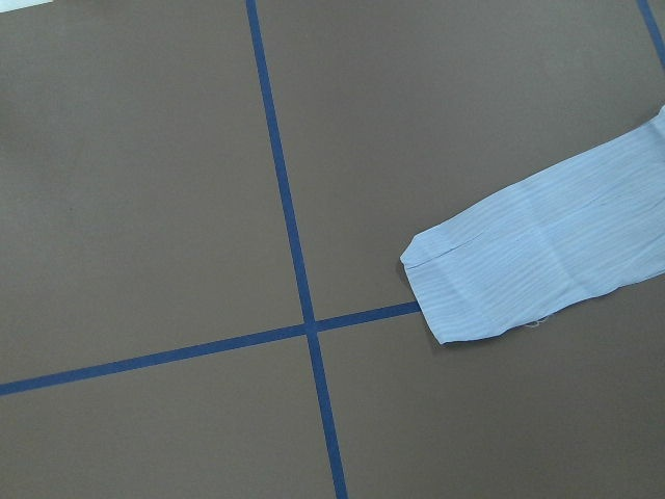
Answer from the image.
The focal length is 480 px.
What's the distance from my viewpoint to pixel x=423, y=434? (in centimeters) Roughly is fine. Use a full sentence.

Pixel x=423, y=434 has a depth from the camera of 42 centimetres.

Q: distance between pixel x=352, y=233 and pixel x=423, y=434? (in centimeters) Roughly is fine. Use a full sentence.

The distance separating pixel x=352, y=233 and pixel x=423, y=434 is roughly 19 centimetres.

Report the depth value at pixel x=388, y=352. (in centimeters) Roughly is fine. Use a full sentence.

The distance between the lens and pixel x=388, y=352 is 44 centimetres.

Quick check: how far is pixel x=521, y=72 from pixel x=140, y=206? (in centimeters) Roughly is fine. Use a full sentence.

In the real scene, pixel x=521, y=72 and pixel x=140, y=206 are separated by 40 centimetres, point to point.

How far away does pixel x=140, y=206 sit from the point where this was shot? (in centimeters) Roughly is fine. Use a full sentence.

Pixel x=140, y=206 lies at roughly 47 centimetres from the camera.

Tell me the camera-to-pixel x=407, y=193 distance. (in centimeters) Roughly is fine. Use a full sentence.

The camera sees pixel x=407, y=193 at a depth of 47 centimetres.

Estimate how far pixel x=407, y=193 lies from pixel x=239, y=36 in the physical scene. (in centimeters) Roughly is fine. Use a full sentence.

The distance of pixel x=239, y=36 from pixel x=407, y=193 is about 24 centimetres.

